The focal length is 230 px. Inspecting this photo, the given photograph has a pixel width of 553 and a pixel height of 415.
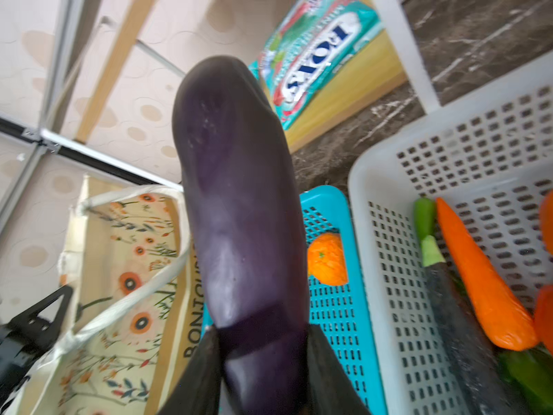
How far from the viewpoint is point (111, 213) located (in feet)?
1.021

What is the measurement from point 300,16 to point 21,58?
2.188 ft

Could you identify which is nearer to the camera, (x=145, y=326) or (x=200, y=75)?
(x=200, y=75)

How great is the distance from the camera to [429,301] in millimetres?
248

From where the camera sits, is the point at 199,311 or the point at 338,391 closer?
the point at 338,391

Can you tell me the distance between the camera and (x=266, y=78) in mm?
294

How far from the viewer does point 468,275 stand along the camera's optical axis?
0.230 m

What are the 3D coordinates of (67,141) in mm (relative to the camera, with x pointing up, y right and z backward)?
(204, -689, -720)

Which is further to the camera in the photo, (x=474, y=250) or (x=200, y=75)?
(x=474, y=250)

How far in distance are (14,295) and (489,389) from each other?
0.943 m

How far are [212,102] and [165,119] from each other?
2.316 ft

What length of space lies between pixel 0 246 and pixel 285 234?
0.895 m

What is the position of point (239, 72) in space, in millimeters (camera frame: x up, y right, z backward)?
(47, -14, -85)

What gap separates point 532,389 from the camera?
0.593ft

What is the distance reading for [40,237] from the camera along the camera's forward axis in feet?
2.114

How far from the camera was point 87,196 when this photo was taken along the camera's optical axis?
1.008 feet

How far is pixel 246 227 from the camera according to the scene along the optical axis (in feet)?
0.263

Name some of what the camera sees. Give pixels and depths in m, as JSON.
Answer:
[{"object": "eggplant", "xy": [238, 187], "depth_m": 0.079}]
